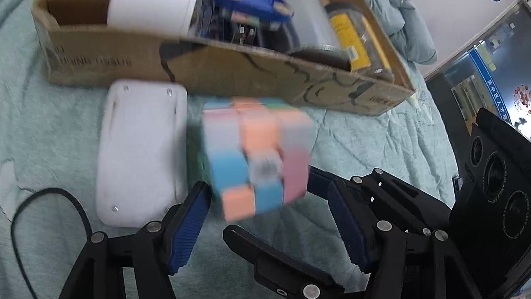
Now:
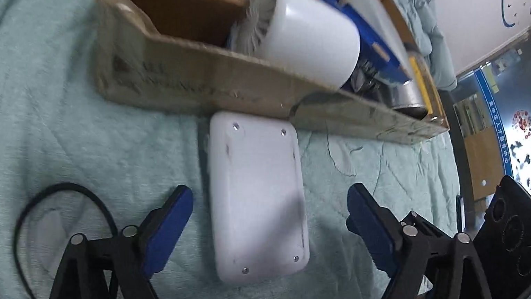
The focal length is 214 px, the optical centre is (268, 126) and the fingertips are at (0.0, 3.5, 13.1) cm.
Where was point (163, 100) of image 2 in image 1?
[76, 75]
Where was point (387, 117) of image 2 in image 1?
[281, 65]
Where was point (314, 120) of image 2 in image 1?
[206, 81]
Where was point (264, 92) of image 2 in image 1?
[126, 54]
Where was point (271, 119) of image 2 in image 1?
[161, 82]
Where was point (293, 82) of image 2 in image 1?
[139, 39]
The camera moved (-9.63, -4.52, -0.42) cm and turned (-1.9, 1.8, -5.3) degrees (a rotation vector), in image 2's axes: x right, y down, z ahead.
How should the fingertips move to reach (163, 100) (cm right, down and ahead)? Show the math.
In image 1: (76, 75)
Lens distortion: too large to triangulate
Depth by eye: about 11.8 cm
Right of the camera: about -6.4 cm
Down from the camera: about -1.6 cm
From the fingertips = (right, down, depth) - fingertips = (-6.4, -1.6, 11.8) - (0.0, 3.5, 13.1) = (-6.4, -5.1, -1.3) cm
Would the fingertips close on that exact spot? no
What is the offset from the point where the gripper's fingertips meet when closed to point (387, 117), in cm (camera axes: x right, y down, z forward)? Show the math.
In image 1: (281, 65)
Lens distortion: too large to triangulate
Depth by eye: about 17.1 cm
Right of the camera: about 10.7 cm
Down from the camera: about -0.9 cm
From the fingertips = (right, down, depth) - fingertips = (10.7, -0.9, 17.1) - (0.0, 3.5, 13.1) = (10.7, -4.4, 4.0) cm
Would the fingertips close on that exact spot? no
